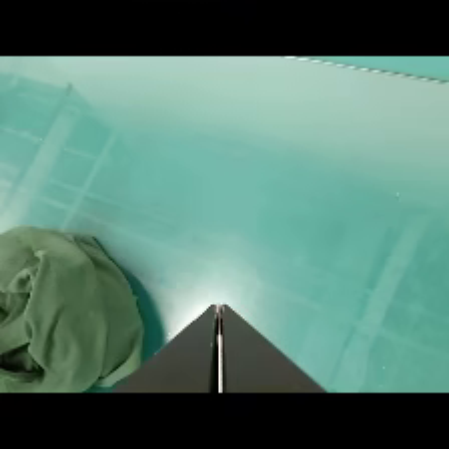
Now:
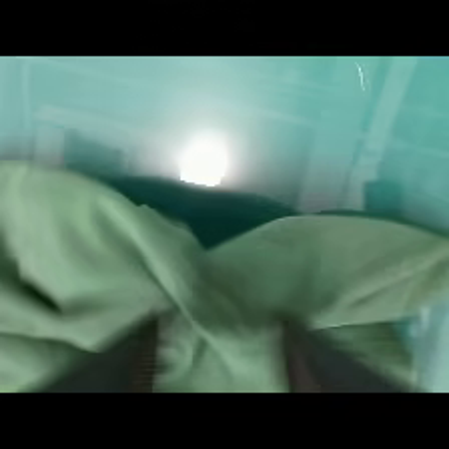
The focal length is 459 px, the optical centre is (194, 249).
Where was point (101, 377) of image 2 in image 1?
on the gripper
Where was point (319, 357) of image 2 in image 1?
on the gripper
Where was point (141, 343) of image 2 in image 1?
on the gripper
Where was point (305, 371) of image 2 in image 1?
on the gripper
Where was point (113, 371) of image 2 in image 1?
on the gripper
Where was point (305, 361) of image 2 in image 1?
on the gripper
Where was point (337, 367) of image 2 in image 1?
on the gripper
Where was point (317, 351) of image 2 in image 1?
on the gripper
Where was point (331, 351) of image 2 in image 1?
on the gripper
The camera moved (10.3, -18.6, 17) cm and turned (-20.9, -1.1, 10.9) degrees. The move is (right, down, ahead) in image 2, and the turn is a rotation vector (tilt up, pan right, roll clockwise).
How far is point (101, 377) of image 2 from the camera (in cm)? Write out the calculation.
In image 1: it moves with the camera, so can't triangulate
Depth ≈ 11.0 cm
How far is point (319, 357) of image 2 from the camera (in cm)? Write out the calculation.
In image 1: it moves with the camera, so can't triangulate
Depth ≈ 12.7 cm
